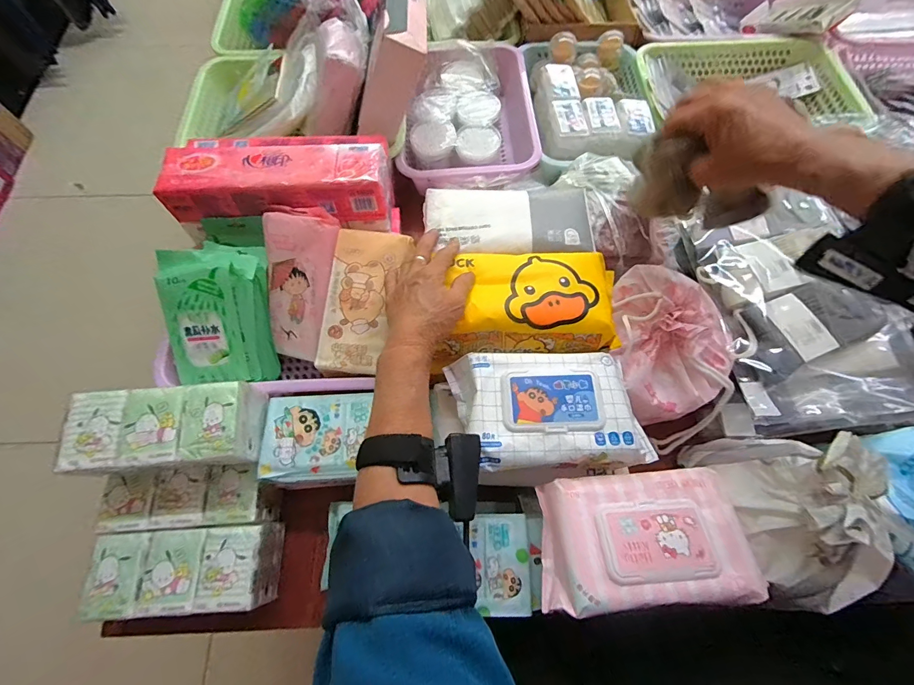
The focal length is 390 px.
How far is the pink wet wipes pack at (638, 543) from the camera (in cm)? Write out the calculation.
Opposite edges: (541, 600), (767, 582)
Actual size ≈ 20.6 cm
Size in the image = √((767 - 541)² + (600 - 582)²) = 227 px
Distance from the camera = focal length × actual size / size in the image = 390 × 20.6 / 227 = 35.4 cm
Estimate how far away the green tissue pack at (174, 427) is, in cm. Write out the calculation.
Opposite edges: (60, 435), (263, 420)
Actual size ≈ 20.4 cm
Size in the image = √((263 - 60)² + (435 - 420)²) = 204 px
Distance from the camera = focal length × actual size / size in the image = 390 × 20.4 / 204 = 39.0 cm
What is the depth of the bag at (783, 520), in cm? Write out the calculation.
Opposite edges: (678, 463), (885, 463)
Actual size ≈ 18.9 cm
Size in the image = 885 - 678 = 207 px
Distance from the camera = focal length × actual size / size in the image = 390 × 18.9 / 207 = 35.6 cm
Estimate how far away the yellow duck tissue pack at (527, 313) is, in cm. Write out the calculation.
Opposite edges: (432, 361), (620, 344)
Actual size ≈ 20.7 cm
Size in the image = √((620 - 432)² + (361 - 344)²) = 189 px
Distance from the camera = focal length × actual size / size in the image = 390 × 20.7 / 189 = 42.7 cm
